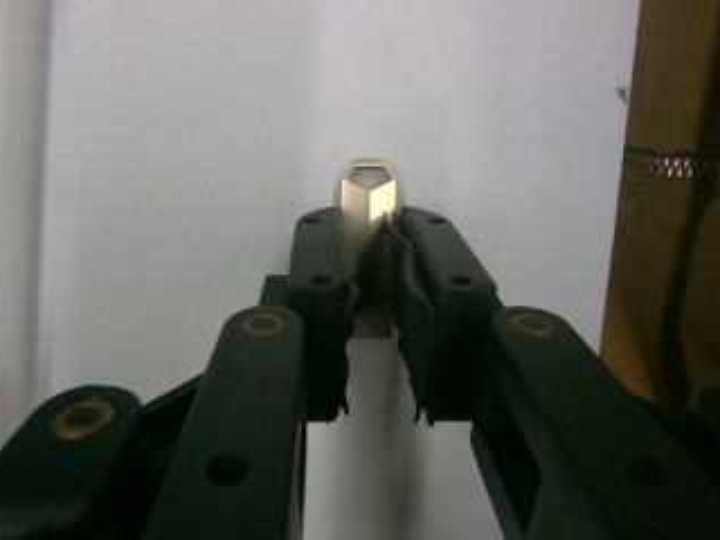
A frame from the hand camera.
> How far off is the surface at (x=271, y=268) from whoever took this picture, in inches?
4.3 in
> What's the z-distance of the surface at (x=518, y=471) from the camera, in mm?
73 mm
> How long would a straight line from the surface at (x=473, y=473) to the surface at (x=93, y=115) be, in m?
0.119 m
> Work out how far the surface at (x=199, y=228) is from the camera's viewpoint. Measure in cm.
10.8 cm
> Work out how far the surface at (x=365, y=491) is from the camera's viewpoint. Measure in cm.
11.5 cm
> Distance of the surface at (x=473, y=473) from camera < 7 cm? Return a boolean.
False
